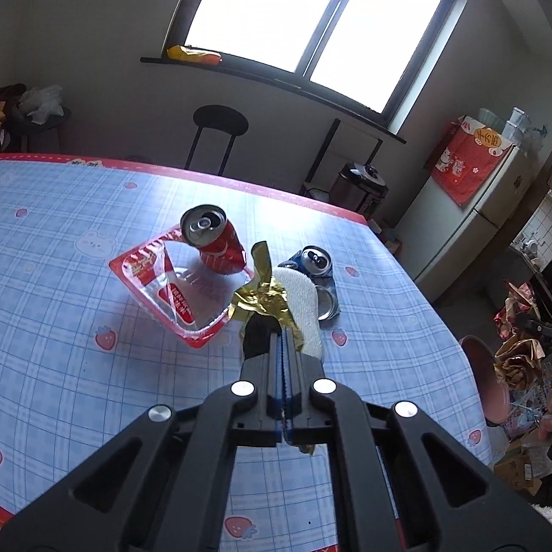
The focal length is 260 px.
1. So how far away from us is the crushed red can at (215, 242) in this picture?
The crushed red can at (215, 242) sits about 27.0 centimetres away.
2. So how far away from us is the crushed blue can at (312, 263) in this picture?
The crushed blue can at (312, 263) sits about 40.2 centimetres away.
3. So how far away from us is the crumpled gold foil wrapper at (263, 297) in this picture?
The crumpled gold foil wrapper at (263, 297) sits about 14.2 centimetres away.
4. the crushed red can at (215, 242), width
About 4.6 centimetres, judging by the image.
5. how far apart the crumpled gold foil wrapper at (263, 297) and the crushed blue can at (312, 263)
26.8 centimetres
